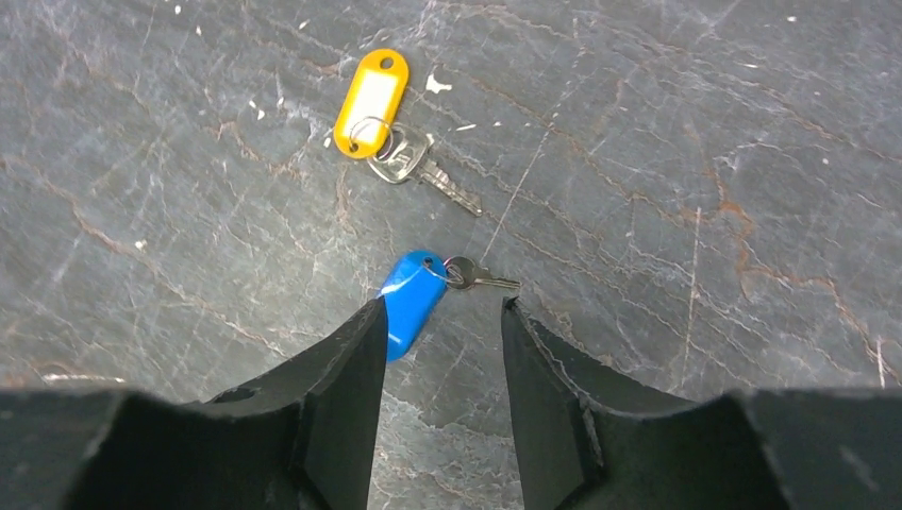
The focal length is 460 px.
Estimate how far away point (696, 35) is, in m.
0.195
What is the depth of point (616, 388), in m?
0.077
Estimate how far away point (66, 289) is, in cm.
19.0
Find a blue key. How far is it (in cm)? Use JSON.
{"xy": [412, 289], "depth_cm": 18.4}
